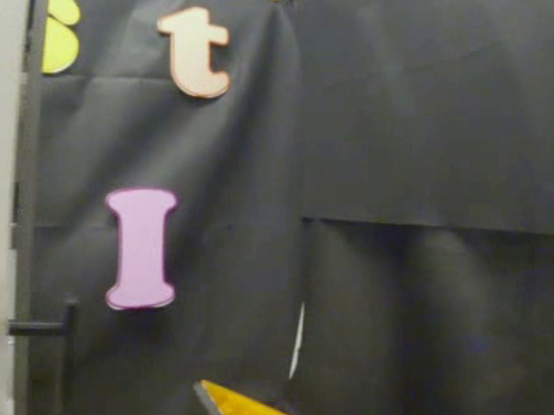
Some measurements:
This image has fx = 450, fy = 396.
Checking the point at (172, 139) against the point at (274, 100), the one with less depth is the point at (172, 139).
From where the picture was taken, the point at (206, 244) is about 105.1 centimetres away.
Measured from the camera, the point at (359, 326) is 103.1 centimetres away.
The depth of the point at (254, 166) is 113.8 centimetres.
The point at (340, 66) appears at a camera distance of 114.5 centimetres.
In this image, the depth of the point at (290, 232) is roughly 117.0 centimetres.
